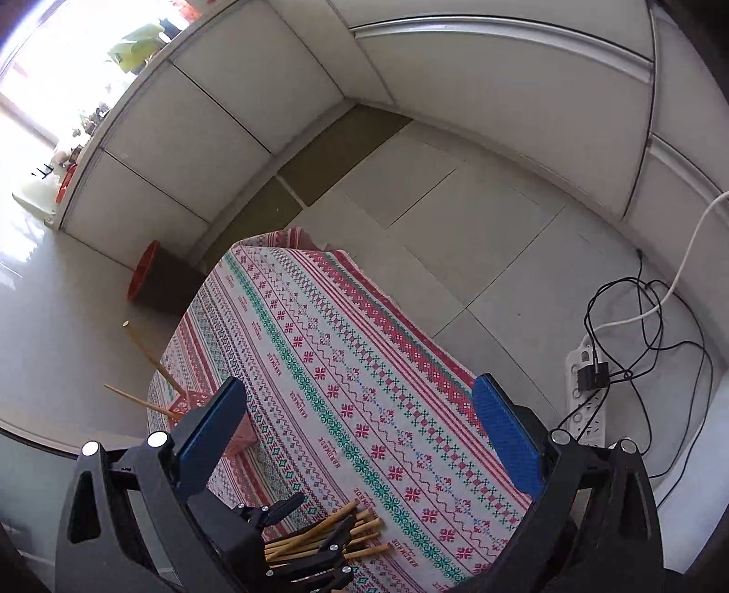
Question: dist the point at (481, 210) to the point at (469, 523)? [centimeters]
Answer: 60 centimeters

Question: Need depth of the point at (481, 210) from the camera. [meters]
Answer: 0.58 meters

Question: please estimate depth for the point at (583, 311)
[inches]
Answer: 16 inches

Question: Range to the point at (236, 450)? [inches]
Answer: 13 inches

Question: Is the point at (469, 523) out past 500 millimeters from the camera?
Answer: No

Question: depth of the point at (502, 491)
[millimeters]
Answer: 181 millimeters

